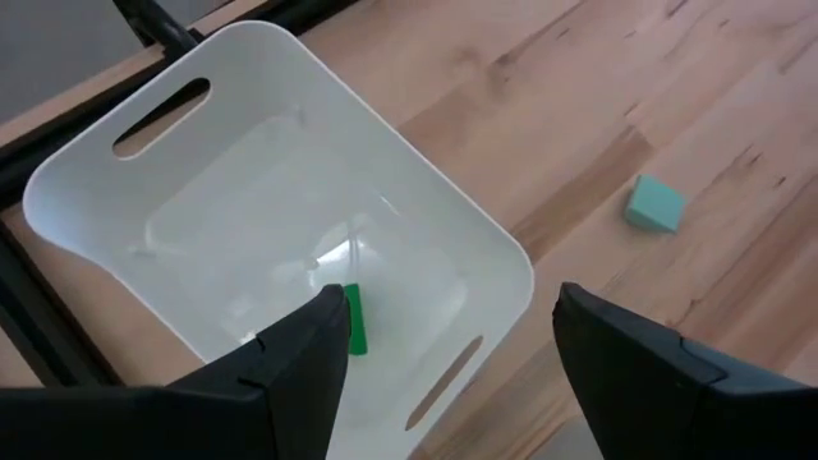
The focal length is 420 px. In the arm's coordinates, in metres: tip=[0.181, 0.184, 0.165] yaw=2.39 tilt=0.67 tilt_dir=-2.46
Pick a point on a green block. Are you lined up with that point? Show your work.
Green block: at (359, 346)
Going straight down, the gripper lands at: (402, 342)
Error right in the picture ≈ -0.027 m
Error up in the picture ≈ -0.003 m
Picture right, in the arm's axes = (cos(yaw), sin(yaw)) = (cos(2.39), sin(2.39)) = (-0.731, 0.683)
Picture up, in the arm's axes = (-sin(yaw), cos(yaw)) = (-0.683, -0.731)
Move = error right × picture right + error up × picture up = -0.027 × (-0.731, 0.683) + (-0.003) × (-0.683, -0.731) = (0.022, -0.016) m
New position = tip + move = (0.181, 0.184) + (0.022, -0.016) = (0.203, 0.168) m
Distance to move = √(0.022² + (-0.016)²) = 0.027 m
Lined up (within 0.02 m)? 0.027 ≥ 0.02, so no
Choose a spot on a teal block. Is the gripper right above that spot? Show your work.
Teal block: at (655, 210)
Going straight down, the gripper lands at: (402, 342)
Error right in the picture ≈ 0.174 m
Error up in the picture ≈ 0.089 m
Picture right, in the arm's axes = (cos(yaw), sin(yaw)) = (cos(2.39), sin(2.39)) = (-0.731, 0.683)
Picture up, in the arm's axes = (-sin(yaw), cos(yaw)) = (-0.683, -0.731)
Move = error right × picture right + error up × picture up = 0.174 × (-0.731, 0.683) + 0.089 × (-0.683, -0.731) = (-0.188, 0.054) m
New position = tip + move = (0.181, 0.184) + (-0.188, 0.054) = (-0.007, 0.238) m
Distance to move = √((-0.188)² + 0.054²) = 0.196 m
Lined up (within 0.02 m)? 0.196 ≥ 0.02, so no
